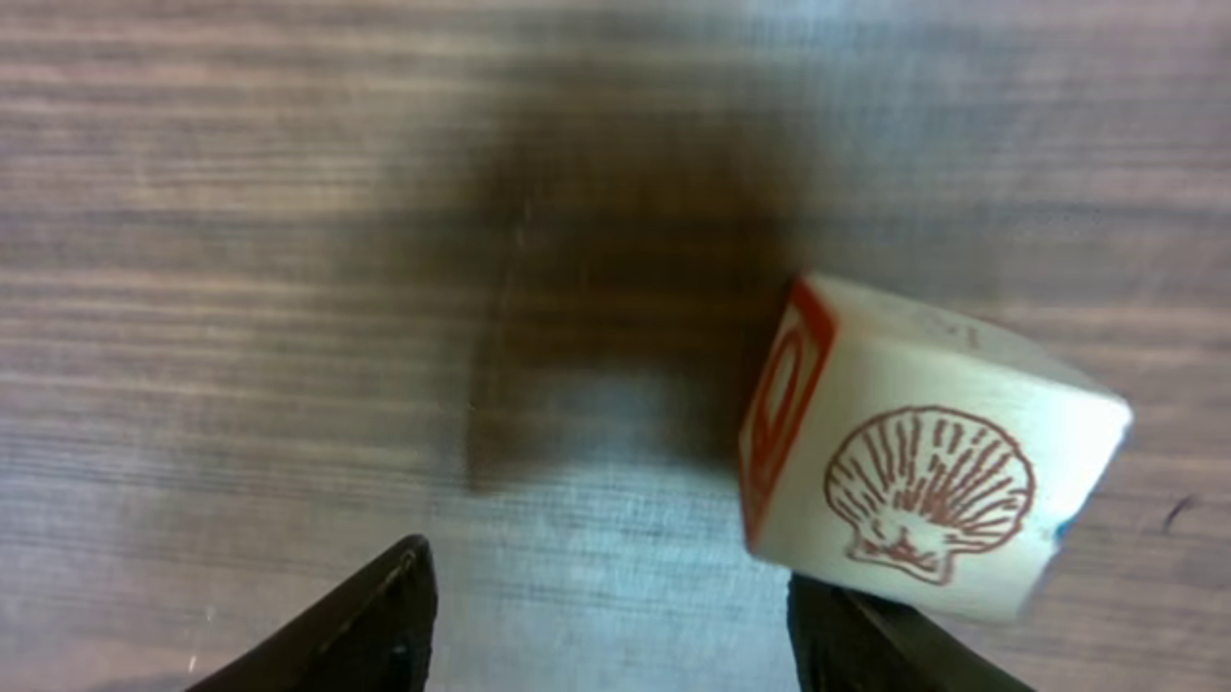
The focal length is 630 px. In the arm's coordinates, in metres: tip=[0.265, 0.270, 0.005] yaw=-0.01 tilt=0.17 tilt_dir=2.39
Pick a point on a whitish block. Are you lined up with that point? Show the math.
Whitish block: pixel (929, 439)
Spot straight below the gripper: (618, 523)
Gap right in the image: about 0.036 m
Gap up in the image: about 0.033 m
Image right, in the arm's axes = (cos(yaw), sin(yaw)) = (cos(-0.01), sin(-0.01)) = (1.000, -0.010)
Image up, in the arm's axes = (-sin(yaw), cos(yaw)) = (0.010, 1.000)
Move = gap right * image right + gap up * image up = 0.036 * (1.000, -0.010) + 0.033 * (0.010, 1.000) = (0.036, 0.033) m
Goal = tip + move = (0.265, 0.270) + (0.036, 0.033) = (0.301, 0.303) m
Distance to move = sqrt(0.036^2 + 0.033^2) = 0.049 m
Lined up (within 0.02 m)? 0.049 >= 0.02, so no
